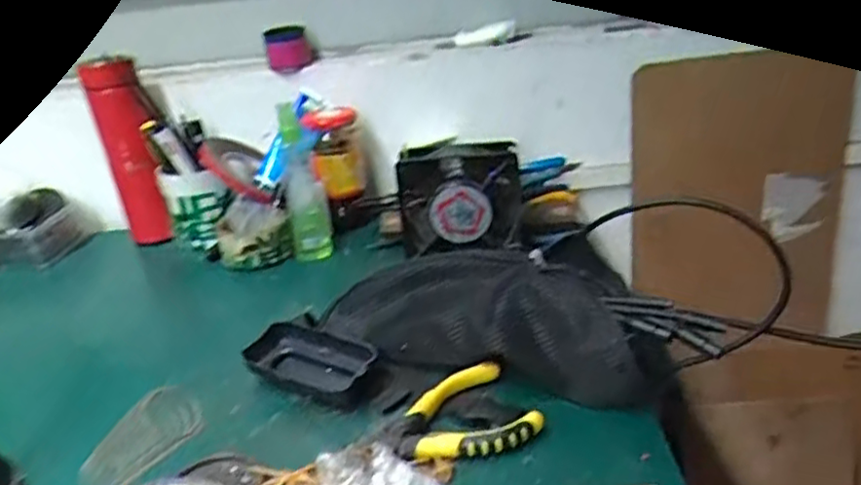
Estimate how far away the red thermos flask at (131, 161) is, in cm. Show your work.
Edges: (105, 56), (167, 242)
Physical span ≈ 22.4 cm
Span in the image = √((167 − 105)² + (242 − 56)²) = 196 px
Focal length ≈ 650 px
Depth = focal length × physical span ÷ span in the image = 650 × 22.4 ÷ 196 = 74.3 cm
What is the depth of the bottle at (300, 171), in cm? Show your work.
Edges: (288, 101), (317, 260)
Physical span ≈ 17.5 cm
Span in the image = √((317 − 288)² + (260 − 101)²) = 162 px
Depth = focal length × physical span ÷ span in the image = 650 × 17.5 ÷ 162 = 70.2 cm
